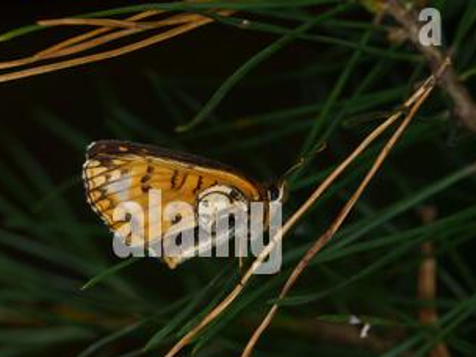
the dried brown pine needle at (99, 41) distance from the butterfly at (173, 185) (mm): 18
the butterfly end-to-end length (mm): 22
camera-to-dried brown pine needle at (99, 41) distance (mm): 186
